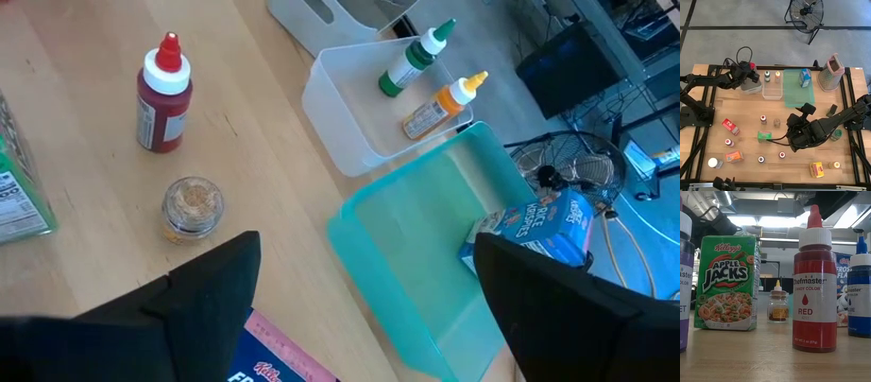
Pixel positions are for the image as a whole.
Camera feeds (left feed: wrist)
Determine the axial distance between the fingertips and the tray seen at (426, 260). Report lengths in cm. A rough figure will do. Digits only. 24
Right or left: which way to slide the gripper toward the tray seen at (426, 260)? right
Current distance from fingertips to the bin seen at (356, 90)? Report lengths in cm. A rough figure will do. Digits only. 36
